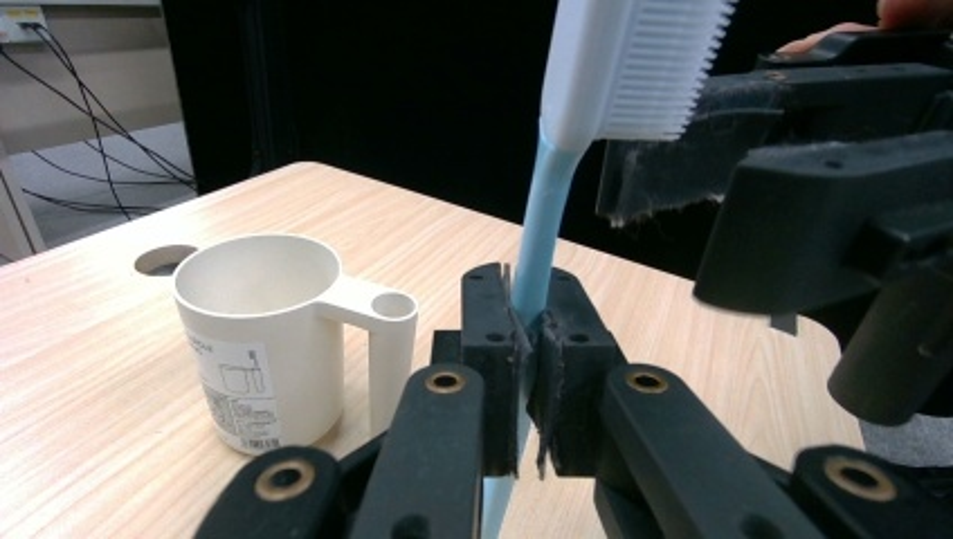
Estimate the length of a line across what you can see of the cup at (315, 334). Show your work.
Real size ≈ 10.2 cm
Endpoints: (193, 354), (417, 318)
Size in pixels = √((417 - 193)² + (354 - 318)²) = 227 px
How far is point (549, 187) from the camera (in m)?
0.078
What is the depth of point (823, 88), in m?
0.114
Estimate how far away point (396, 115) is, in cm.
111.9
